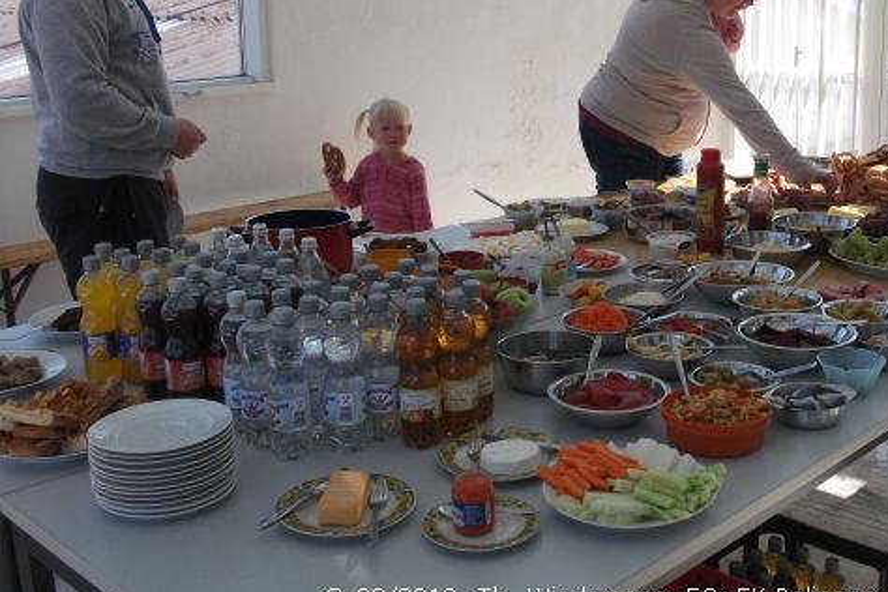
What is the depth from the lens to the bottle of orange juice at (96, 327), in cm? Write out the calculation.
Edge pixels: (95, 255), (101, 383)
Real size across the view ≈ 22.2 cm
Size in pixels = sqrt((101 - 95)^2 + (383 - 255)^2) = 128 px
Focal length ≈ 1170 px
Distance from the camera = focal length * real size / size in pixels = 1170 * 22.2 / 128 = 202.9 cm
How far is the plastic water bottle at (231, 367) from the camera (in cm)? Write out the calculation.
Edge pixels: (240, 290), (235, 421)
Real size across the view ≈ 20.4 cm
Size in pixels = sqrt((240 - 235)^2 + (421 - 290)^2) = 131 px
Distance from the camera = focal length * real size / size in pixels = 1170 * 20.4 / 131 = 182.2 cm
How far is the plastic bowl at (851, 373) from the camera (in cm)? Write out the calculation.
Edge pixels: (817, 364), (885, 364)
Real size across the view ≈ 11.9 cm
Size in pixels = 885 - 817 = 68 px
Distance from the camera = focal length * real size / size in pixels = 1170 * 11.9 / 68 = 204.8 cm
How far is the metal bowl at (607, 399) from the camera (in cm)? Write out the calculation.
Edge pixels: (546, 395), (666, 395)
Real size across the view ≈ 19.8 cm
Size in pixels = 666 - 546 = 120 px
Distance from the camera = focal length * real size / size in pixels = 1170 * 19.8 / 120 = 193.1 cm
